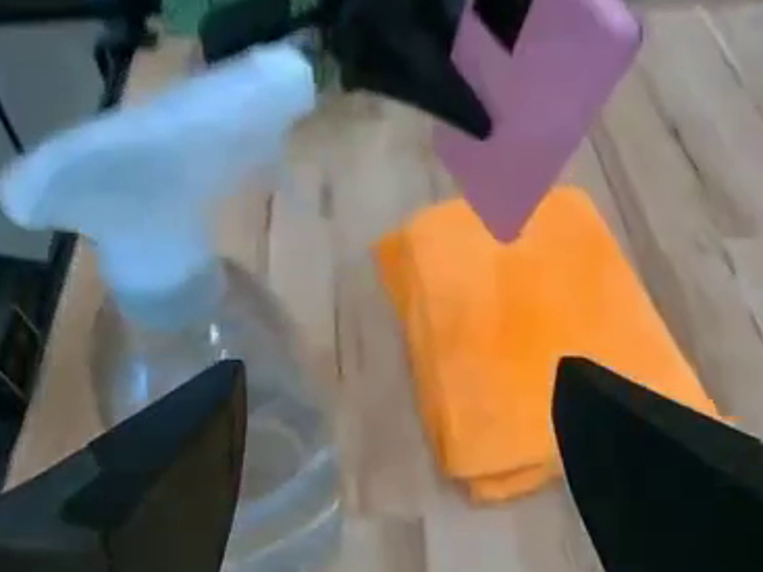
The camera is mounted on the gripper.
[request] In the camera view, which side of the pink phone, left or right, faces toward the gripper?
(a) left (b) right
[reply] a
[request] Does a leftward nudge carry the pink phone away from the centre or toward the centre of the image?
(a) away from the centre (b) toward the centre
[reply] b
